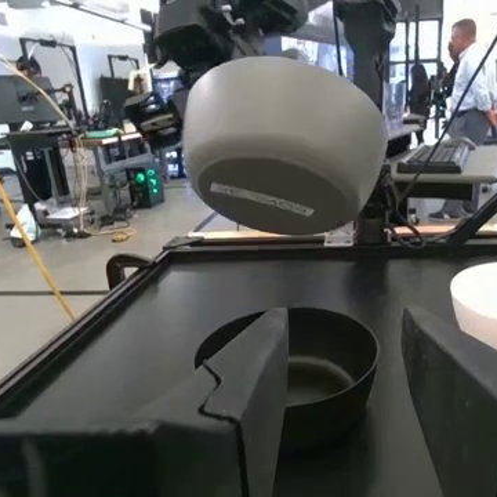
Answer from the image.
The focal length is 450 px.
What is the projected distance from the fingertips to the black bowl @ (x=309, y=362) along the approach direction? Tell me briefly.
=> To be level with the black bowl @ (x=309, y=362), the gripper must still advance 29.9cm.
